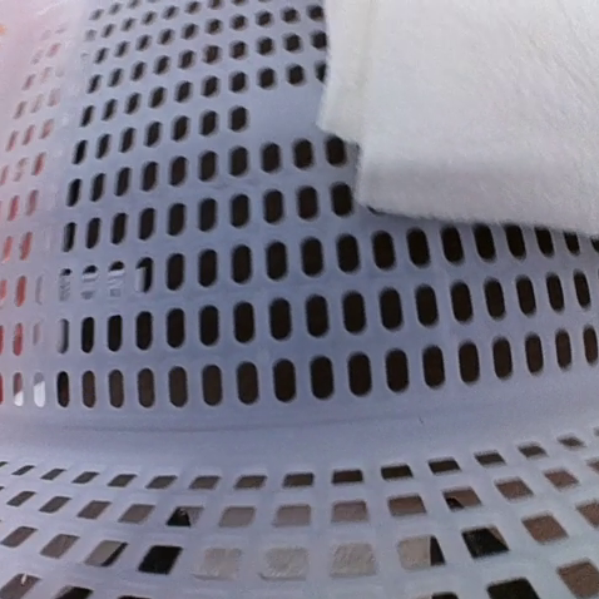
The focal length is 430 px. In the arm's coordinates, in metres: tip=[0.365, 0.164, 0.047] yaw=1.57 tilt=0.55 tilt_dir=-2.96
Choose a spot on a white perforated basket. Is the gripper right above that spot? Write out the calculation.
White perforated basket: at (193, 379)
Going straight down, the gripper lands at: (319, 488)
Offset right in the image ≈ -0.043 m
Offset up in the image ≈ 0.034 m
Image right, in the arm's axes = (cos(yaw), sin(yaw)) = (cos(1.57), sin(1.57)) = (0.001, 1.000)
Image up, in the arm's axes = (-sin(yaw), cos(yaw)) = (-1.000, 0.001)
Move = offset right × image right + offset up × image up = -0.043 × (0.001, 1.000) + 0.034 × (-1.000, 0.001) = (-0.034, -0.043) m
Goal = tip + move = (0.365, 0.164) + (-0.034, -0.043) = (0.331, 0.121) m
Length of the move = √((-0.034)² + (-0.043)²) = 0.055 m
Lined up (within 0.02 m)? 0.055 ≥ 0.02, so no
